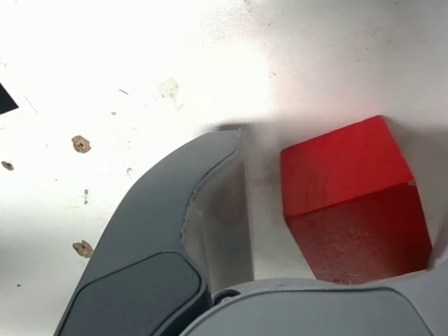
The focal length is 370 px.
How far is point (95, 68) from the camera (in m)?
0.131
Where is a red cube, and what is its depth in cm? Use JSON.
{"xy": [353, 214], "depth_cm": 11.1}
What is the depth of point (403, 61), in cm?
12.2
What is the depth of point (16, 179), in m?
0.163
